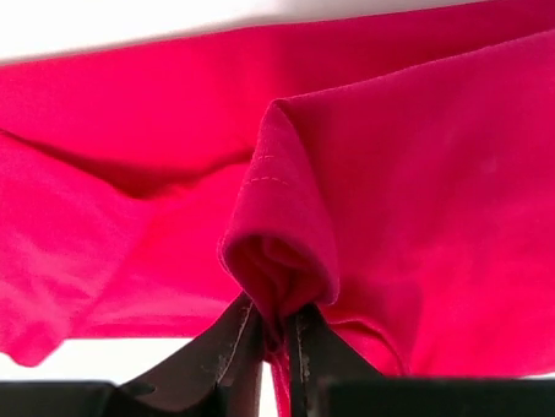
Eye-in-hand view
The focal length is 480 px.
Am I right that the point at <18, 286> is closer to the camera than the point at <326, 136>, or not? Format: JSON
Answer: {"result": false}
What is the Euclidean distance between the point at <119, 183> and the point at <18, 286> in meters? Format: JSON
Answer: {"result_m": 0.104}
Please report the distance between the lens and the point at <472, 74>. Measure in meters. Format: JSON
Answer: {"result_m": 0.161}
How far off is the point at <472, 74> from the point at <444, 162> in meters? Format: JSON
Answer: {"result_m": 0.033}
